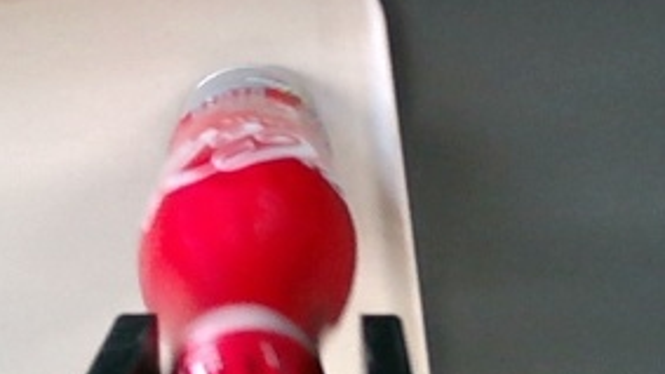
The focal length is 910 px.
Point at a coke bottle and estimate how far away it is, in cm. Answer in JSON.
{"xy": [247, 245], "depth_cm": 15.9}
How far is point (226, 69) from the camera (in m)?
0.318
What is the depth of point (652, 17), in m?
0.319
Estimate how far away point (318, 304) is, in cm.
15.6
